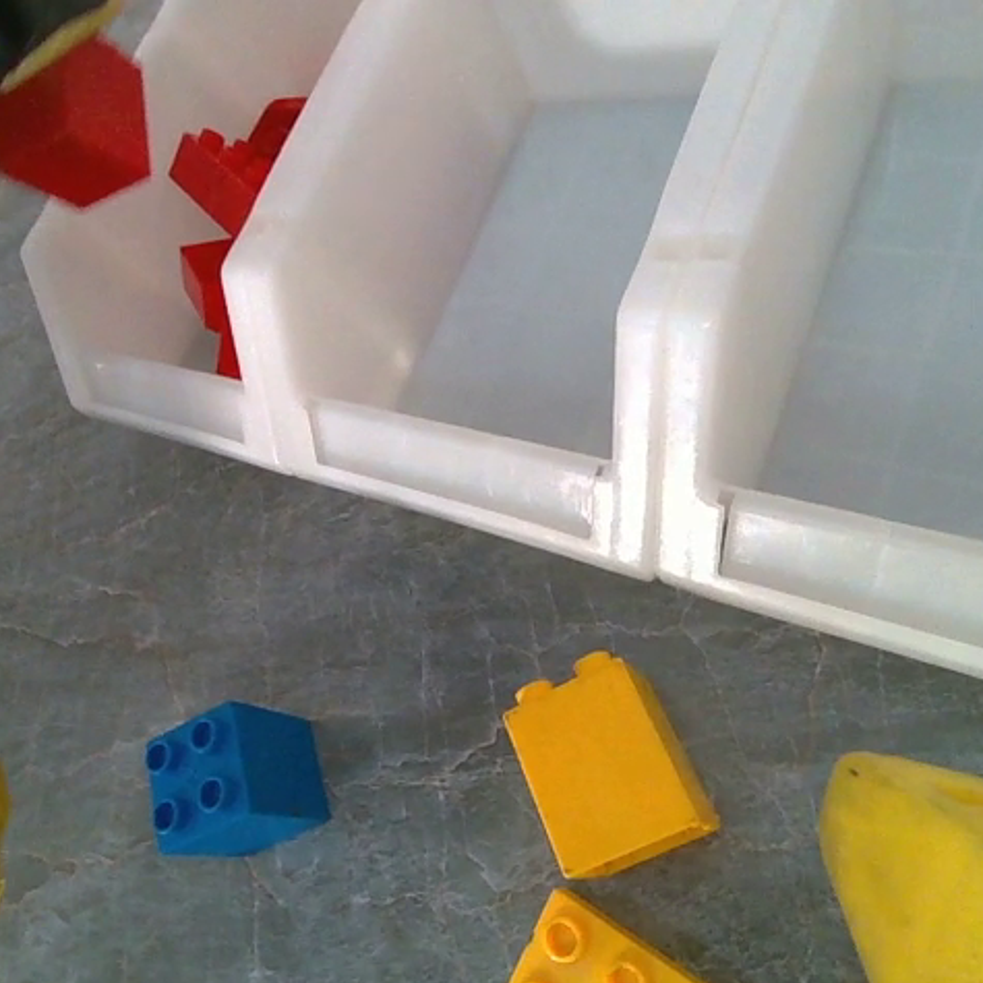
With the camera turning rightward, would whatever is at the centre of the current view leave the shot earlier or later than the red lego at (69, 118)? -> later
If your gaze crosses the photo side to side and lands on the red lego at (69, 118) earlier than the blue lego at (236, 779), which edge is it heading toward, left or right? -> right
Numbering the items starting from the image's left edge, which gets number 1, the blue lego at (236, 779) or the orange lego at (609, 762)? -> the blue lego
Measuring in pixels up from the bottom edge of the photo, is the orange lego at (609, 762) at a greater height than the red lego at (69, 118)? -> no
